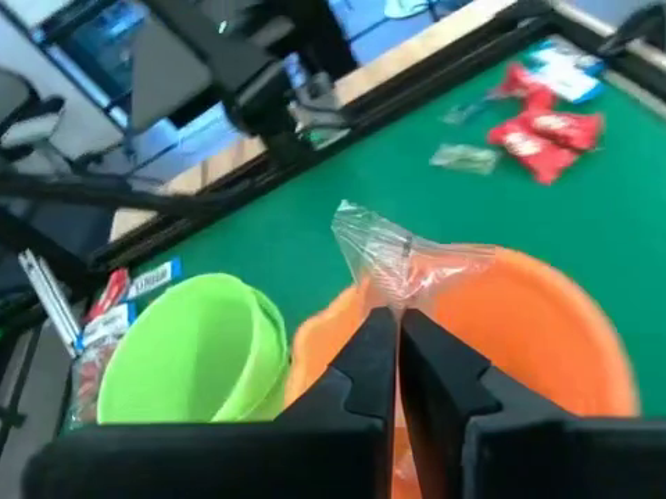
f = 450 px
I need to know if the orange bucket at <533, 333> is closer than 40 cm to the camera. yep
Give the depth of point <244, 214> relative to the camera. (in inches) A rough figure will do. 25 in
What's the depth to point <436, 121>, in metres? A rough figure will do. 0.55 m
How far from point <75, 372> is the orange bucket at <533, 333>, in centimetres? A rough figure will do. 56 cm
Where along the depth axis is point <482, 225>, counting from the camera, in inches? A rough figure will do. 17 in
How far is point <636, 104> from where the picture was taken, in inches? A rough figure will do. 17 in
